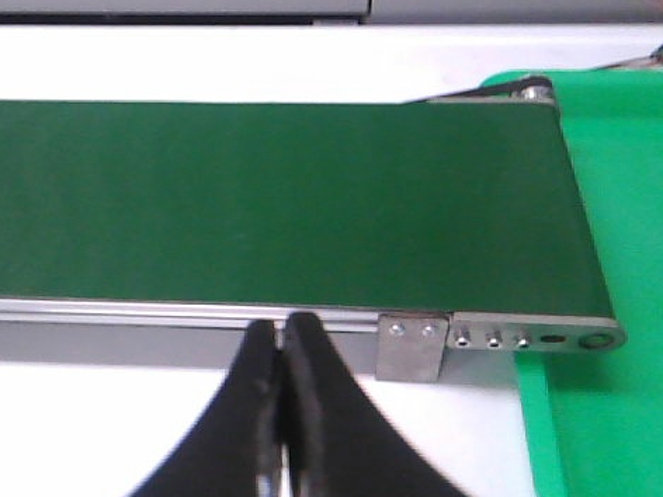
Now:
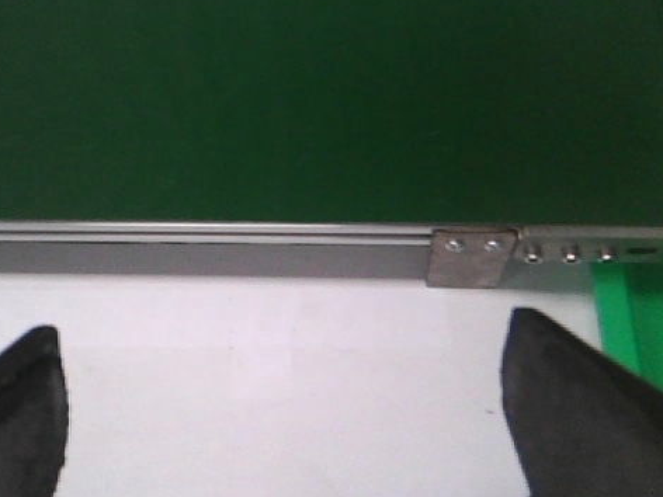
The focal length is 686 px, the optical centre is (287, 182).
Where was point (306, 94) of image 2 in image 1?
[279, 204]
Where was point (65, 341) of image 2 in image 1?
[43, 423]
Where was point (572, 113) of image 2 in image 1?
[492, 227]
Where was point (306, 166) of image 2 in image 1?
[276, 259]
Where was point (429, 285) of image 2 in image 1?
[377, 379]
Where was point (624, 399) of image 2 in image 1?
on the gripper
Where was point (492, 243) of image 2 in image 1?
[428, 328]
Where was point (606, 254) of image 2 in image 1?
[522, 339]
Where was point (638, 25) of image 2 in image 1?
[543, 166]
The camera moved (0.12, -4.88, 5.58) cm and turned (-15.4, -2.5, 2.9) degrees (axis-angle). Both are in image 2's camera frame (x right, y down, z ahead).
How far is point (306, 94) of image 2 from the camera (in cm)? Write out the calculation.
Match in image 1: (279, 204)
Lens distortion: small
Without the rotation = (279, 204) rotated by (15.4, 2.5, -2.9) degrees = (306, 16)
Disparity in y = 16 - 94 = -78 px
Pixels from centre = 16 - 182 = -166 px
Depth = (focal length * move down - pixels from centre * move ahead) / disparity = (686 * (-4.88) - (-166) * 5.58) / (-78) = (-3347.68 - (-926.28)) / (-78) = -2421.4 / (-78) = 31.0 cm
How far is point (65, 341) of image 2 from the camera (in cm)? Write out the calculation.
Match in image 1: (43, 423)
Lens distortion: small
Without the rotation = (43, 423) rotated by (15.4, 2.5, -2.9) degrees = (96, 238)
Disparity in y = 238 - 341 = -103 px
Pixels from centre = 238 - 182 = 56 px
Depth = (focal length * move down - pixels from centre * move ahead) / disparity = (686 * (-4.88) - 56 * 5.58) / (-103) = (-3347.68 - 312.48) / (-103) = -3660.16 / (-103) = 35.5 cm
